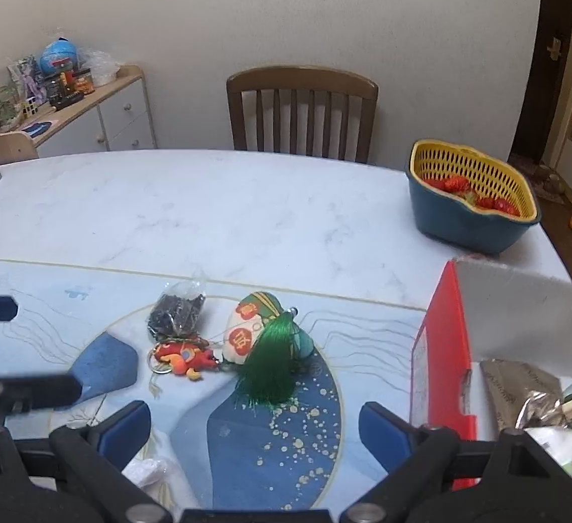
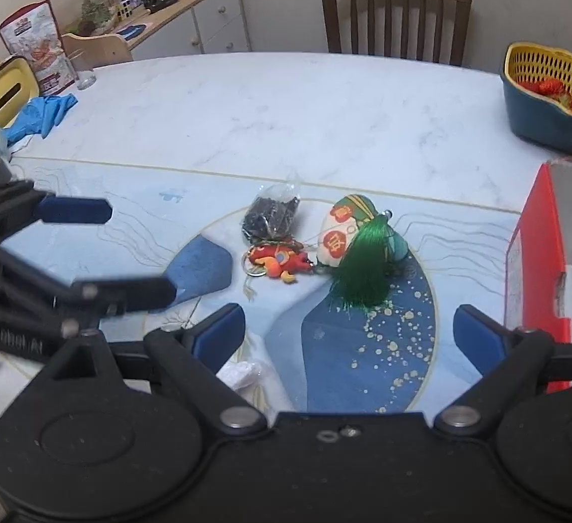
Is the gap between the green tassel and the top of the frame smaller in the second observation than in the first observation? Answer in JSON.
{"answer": "yes"}
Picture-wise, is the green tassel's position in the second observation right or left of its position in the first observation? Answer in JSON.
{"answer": "right"}
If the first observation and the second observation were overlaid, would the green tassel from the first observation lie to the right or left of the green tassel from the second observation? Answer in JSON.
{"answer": "left"}
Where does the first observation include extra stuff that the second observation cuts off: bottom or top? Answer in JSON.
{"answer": "top"}
